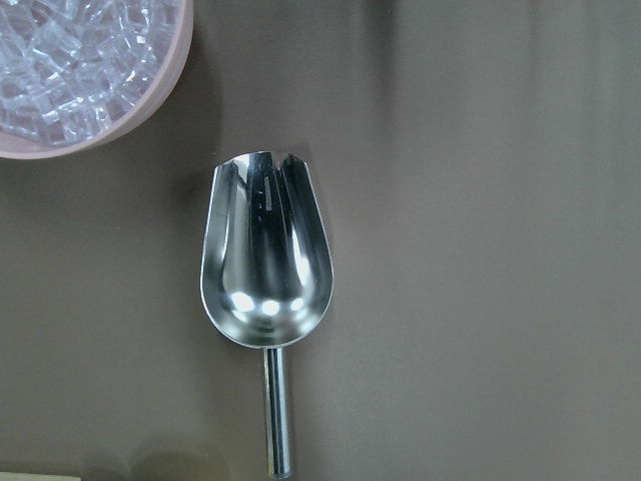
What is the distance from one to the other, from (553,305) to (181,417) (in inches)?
12.58

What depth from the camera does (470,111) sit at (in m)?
0.357

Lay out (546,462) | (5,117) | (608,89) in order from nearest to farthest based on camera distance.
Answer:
(5,117) → (608,89) → (546,462)

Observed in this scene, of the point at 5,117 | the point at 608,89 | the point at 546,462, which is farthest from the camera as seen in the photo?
the point at 546,462

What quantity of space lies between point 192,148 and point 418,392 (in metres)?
0.269

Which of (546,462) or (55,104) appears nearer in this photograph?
(55,104)

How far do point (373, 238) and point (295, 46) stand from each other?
161 millimetres

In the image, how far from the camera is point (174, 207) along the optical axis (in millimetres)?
372

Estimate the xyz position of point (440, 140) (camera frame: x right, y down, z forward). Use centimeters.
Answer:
(9.2, -7.6, 36.1)

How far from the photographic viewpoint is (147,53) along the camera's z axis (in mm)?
299

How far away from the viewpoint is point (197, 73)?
0.361m

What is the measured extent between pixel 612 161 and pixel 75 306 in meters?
0.445

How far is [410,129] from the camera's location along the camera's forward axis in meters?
0.360

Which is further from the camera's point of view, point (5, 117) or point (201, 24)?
point (201, 24)

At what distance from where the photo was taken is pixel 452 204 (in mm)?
366

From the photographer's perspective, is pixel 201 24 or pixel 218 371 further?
pixel 218 371

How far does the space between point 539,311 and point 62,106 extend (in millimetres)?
379

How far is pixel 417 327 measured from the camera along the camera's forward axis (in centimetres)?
37.7

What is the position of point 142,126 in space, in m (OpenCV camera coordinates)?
(-0.142, -0.089, 0.366)

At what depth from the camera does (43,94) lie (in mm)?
303

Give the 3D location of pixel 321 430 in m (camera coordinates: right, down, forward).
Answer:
(-0.001, 0.160, 0.388)

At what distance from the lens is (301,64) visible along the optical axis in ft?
1.173

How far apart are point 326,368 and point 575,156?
10.19 inches
